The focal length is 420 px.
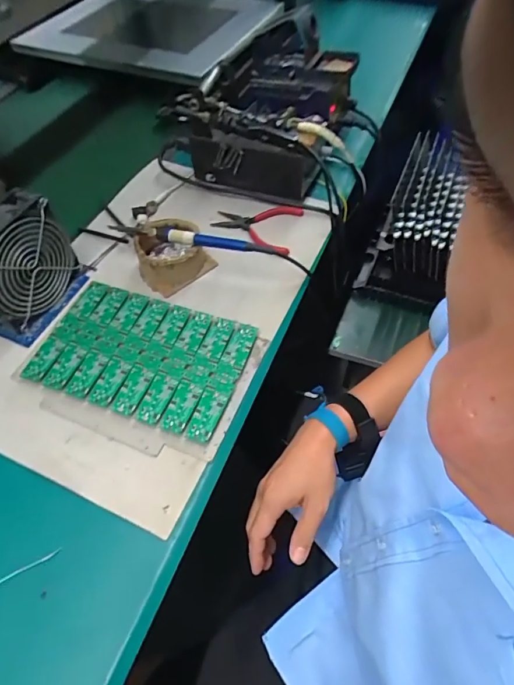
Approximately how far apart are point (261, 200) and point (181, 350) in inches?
11.27

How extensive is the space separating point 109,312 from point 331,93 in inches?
19.28

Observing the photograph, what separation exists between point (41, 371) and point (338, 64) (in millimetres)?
638

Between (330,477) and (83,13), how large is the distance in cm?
129.4

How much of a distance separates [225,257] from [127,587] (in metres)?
0.385

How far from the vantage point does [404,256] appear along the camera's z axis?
773 mm

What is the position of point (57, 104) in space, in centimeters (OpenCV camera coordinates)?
(-41.3, -49.2, 86.2)

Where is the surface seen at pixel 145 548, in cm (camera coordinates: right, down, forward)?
(-9.9, 18.4, 37.1)

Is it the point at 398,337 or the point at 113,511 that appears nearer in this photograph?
the point at 113,511

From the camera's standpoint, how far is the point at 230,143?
0.590 m

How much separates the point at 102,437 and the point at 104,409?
0.096 ft

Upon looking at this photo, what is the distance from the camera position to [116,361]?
0.467 metres

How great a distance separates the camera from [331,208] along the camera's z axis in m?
0.597

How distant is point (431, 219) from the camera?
0.762m

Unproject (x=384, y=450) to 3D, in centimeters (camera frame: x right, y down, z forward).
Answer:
(13.1, 11.2, 43.0)

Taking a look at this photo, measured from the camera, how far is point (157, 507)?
390 mm

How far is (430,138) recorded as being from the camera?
2.643 feet

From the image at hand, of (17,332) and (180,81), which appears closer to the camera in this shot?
(17,332)

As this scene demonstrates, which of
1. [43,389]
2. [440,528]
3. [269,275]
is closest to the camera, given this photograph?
[440,528]

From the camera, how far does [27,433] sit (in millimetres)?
430

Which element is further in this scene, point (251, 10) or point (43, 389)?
point (251, 10)

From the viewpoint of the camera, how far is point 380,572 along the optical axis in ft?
1.226

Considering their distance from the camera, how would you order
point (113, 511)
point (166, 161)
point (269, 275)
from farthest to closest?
1. point (166, 161)
2. point (269, 275)
3. point (113, 511)
